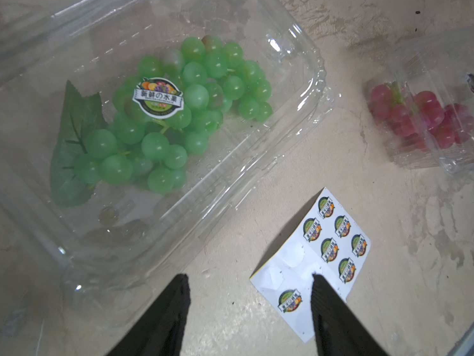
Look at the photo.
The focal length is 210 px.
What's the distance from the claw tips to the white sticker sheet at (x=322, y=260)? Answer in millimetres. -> 131 millimetres.
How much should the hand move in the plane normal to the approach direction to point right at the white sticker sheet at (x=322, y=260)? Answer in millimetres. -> Right: 68 millimetres and down: 79 millimetres.
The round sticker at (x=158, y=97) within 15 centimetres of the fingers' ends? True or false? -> True.
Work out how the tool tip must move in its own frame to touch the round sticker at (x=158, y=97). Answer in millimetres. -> Left: 50 millimetres, up: 67 millimetres and forward: 55 millimetres.
